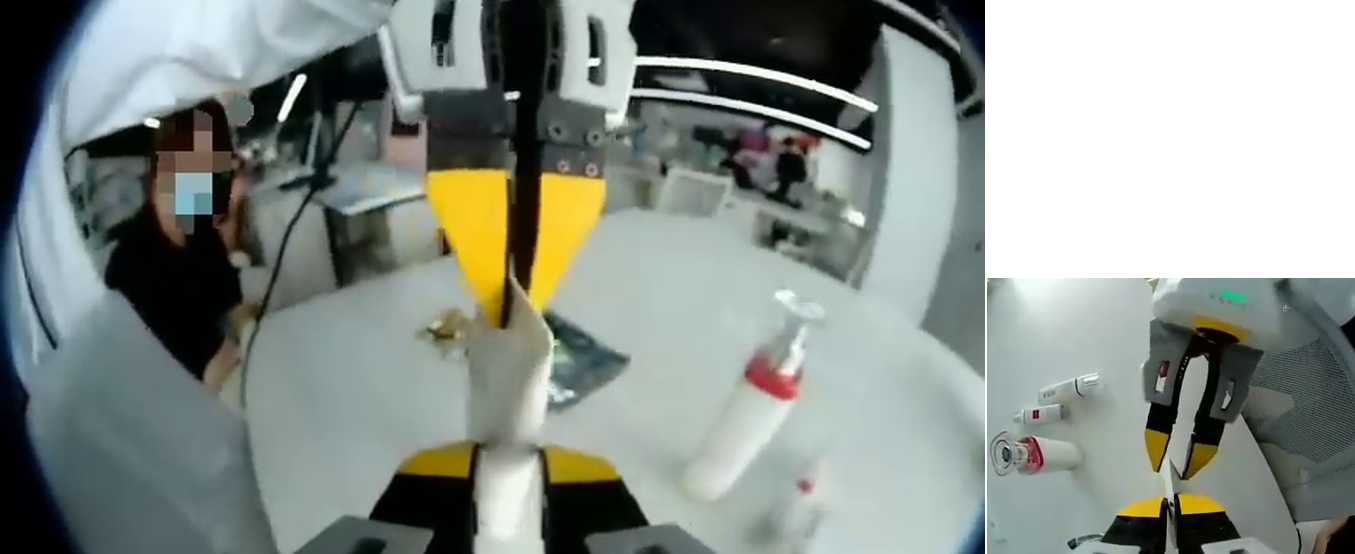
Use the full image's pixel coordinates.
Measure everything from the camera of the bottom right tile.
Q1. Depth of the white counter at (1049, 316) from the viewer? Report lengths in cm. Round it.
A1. 34 cm

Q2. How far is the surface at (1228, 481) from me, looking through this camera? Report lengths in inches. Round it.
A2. 12 in

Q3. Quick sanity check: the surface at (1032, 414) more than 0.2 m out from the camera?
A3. Yes

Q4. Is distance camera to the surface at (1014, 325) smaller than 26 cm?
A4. No

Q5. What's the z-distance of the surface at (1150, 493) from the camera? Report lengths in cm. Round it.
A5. 28 cm

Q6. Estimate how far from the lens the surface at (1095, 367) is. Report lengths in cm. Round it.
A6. 32 cm

